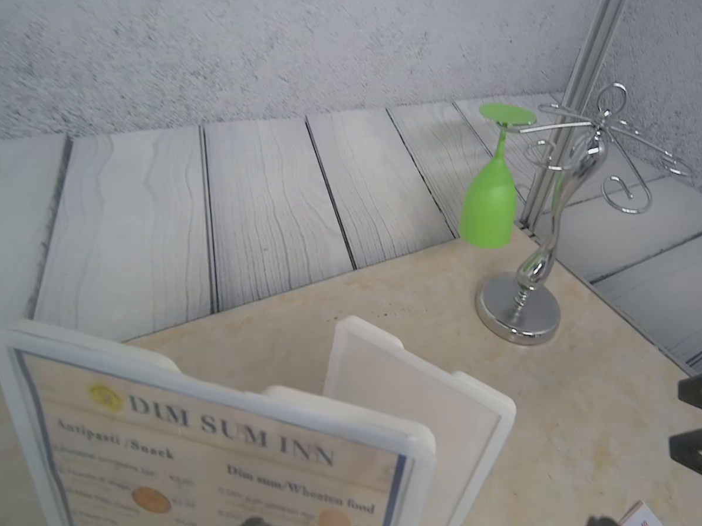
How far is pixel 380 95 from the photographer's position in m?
0.569

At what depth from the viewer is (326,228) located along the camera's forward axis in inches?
25.10

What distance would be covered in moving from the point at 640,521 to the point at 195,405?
0.512 meters

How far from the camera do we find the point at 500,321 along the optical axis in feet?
1.928

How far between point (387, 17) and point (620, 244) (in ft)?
1.812

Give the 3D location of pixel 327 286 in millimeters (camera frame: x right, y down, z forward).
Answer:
(-32, 40, 659)

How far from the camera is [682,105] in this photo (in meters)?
0.562

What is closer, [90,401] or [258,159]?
[90,401]

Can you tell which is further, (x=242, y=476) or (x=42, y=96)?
(x=42, y=96)

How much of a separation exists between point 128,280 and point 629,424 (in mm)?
691

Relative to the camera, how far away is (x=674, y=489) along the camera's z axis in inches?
16.52

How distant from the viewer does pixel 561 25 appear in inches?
24.58

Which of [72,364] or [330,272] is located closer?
[72,364]

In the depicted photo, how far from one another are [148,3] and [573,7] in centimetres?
58.6

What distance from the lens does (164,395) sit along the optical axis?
0.200m

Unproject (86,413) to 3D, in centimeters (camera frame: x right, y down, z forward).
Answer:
(-13.0, 7.2, 21.7)

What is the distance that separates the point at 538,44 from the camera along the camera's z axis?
0.625m

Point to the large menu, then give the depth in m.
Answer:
[217,485], 0.213 m
